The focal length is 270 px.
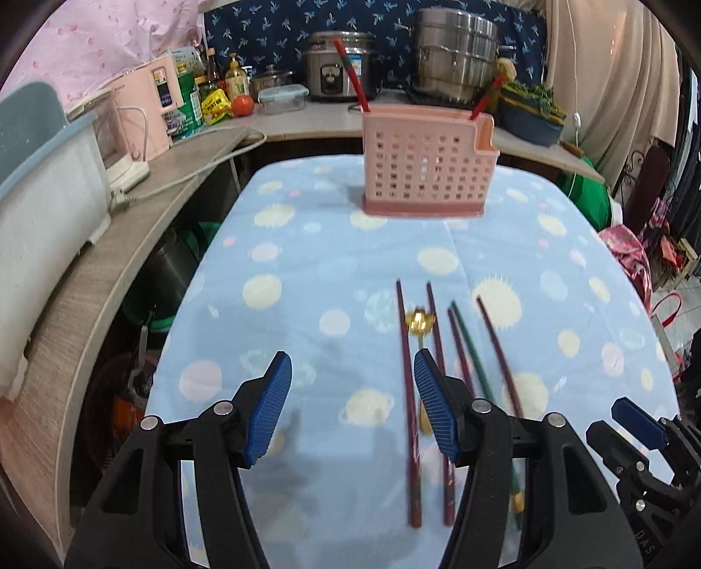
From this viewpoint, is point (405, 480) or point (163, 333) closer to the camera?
point (405, 480)

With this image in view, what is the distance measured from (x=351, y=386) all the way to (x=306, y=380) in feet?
0.127

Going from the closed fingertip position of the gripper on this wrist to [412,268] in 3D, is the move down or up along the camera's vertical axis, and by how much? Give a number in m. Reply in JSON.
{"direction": "up", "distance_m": 0.052}

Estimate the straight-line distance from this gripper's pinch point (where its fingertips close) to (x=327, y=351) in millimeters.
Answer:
111

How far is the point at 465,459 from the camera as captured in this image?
0.060m

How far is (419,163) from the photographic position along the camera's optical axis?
30.3cm

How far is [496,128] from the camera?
2.121ft

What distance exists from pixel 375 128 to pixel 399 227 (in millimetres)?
133

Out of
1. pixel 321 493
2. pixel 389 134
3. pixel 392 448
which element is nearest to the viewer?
pixel 321 493

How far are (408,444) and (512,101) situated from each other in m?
0.863

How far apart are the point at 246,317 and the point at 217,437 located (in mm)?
212

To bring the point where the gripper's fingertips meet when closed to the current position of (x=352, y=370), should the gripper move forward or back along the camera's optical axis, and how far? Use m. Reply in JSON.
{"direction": "forward", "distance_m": 0.093}

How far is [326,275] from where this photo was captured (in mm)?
294

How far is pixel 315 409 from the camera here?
0.201 metres

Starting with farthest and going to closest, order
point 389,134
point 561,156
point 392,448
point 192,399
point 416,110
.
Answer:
point 561,156 > point 416,110 > point 389,134 > point 192,399 > point 392,448

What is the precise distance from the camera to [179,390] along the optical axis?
0.204 meters

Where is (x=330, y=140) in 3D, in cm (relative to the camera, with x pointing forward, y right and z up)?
(55.5, -4.9, 32.9)

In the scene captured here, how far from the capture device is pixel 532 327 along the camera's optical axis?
23.9 cm

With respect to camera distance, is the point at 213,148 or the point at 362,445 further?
the point at 213,148

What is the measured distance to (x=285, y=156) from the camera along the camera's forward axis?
1.953 ft

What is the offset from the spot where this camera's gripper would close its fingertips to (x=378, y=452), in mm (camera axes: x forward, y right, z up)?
(46, 21, -95)

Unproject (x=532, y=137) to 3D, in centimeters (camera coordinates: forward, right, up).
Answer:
(57.9, 54.2, 43.8)

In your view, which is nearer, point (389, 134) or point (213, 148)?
point (389, 134)

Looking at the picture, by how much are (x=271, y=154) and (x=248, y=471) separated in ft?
2.134

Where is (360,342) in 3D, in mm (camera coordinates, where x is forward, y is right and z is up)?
(241, 8, -54)

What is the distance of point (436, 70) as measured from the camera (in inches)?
22.46

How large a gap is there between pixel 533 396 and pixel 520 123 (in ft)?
2.511
